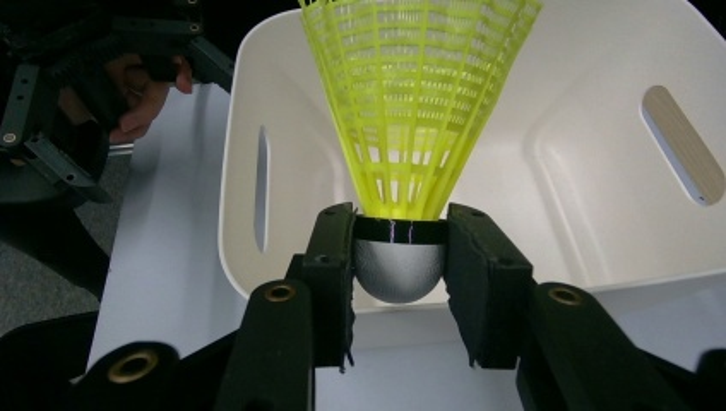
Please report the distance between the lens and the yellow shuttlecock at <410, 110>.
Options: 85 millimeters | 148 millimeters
85 millimeters

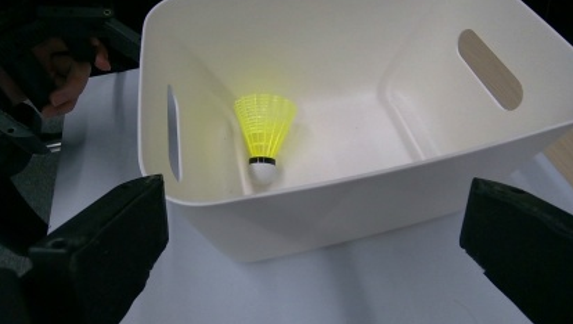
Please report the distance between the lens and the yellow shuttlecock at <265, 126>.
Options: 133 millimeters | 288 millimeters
288 millimeters

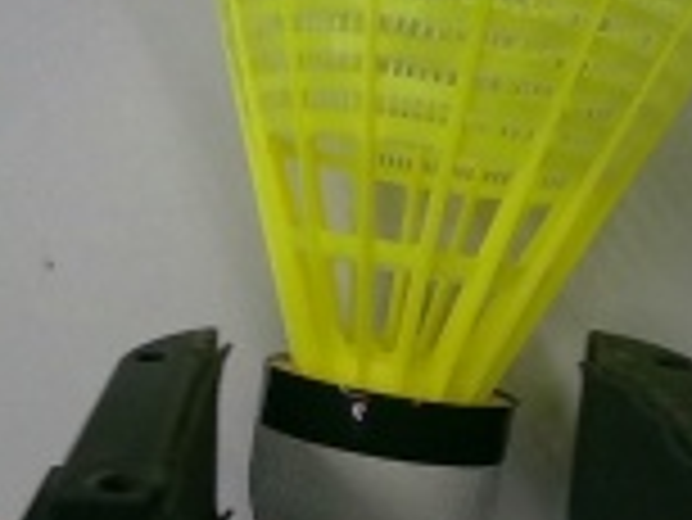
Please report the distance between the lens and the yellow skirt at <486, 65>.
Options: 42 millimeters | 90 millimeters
90 millimeters

